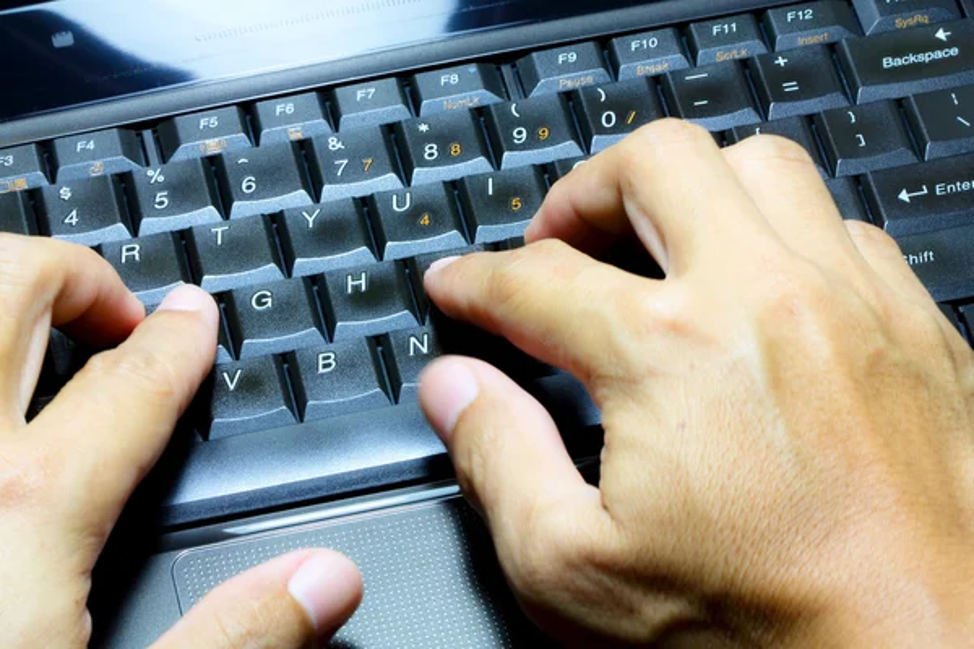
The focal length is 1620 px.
- Which has the lower depth value, the black keyboard key at (797, 83) or pixel (758, 484)?
- pixel (758, 484)
- How far would I have to move to get from the black keyboard key at (797, 83) to pixel (711, 516) in a straight line in inches?
- about 3.9 in
- Hey, which is nearer the camera, pixel (181, 49) or pixel (711, 516)?
- pixel (711, 516)
- Say the depth of pixel (401, 375). Measure in inches.
- about 11.2 in
